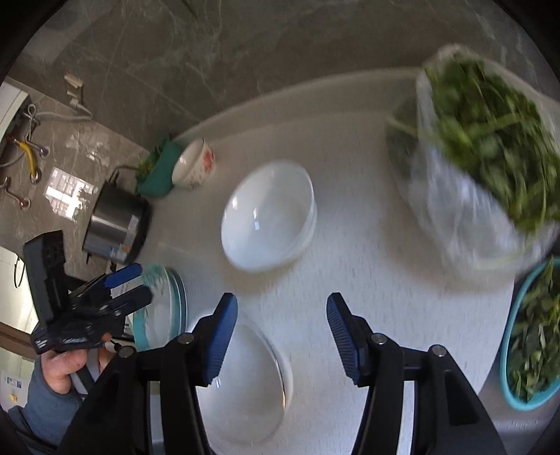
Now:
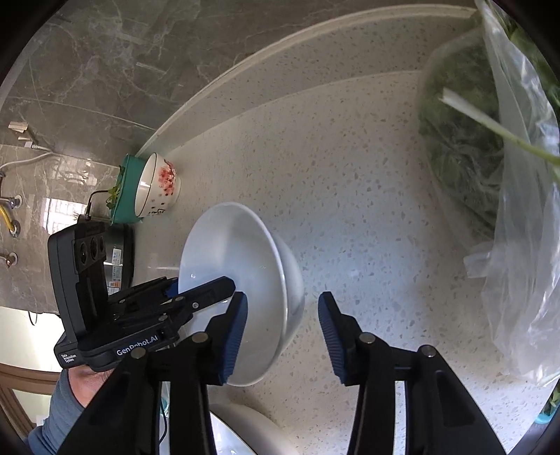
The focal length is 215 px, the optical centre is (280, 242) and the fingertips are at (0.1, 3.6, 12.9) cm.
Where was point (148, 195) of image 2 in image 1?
[193, 167]
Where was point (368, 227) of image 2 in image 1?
[353, 193]
